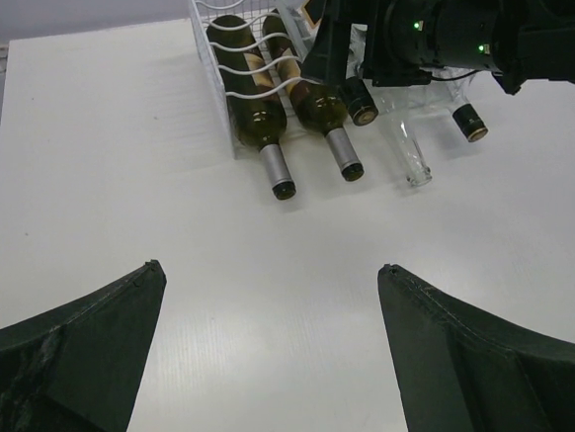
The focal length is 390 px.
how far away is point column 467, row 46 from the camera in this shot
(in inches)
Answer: 10.4 in
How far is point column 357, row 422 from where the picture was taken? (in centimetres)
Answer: 42.0 cm
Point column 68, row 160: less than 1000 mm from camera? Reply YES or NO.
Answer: YES
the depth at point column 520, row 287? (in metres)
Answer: 0.490 m
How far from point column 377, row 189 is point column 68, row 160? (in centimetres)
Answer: 44.0 cm
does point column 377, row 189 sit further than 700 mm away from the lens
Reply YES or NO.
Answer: NO
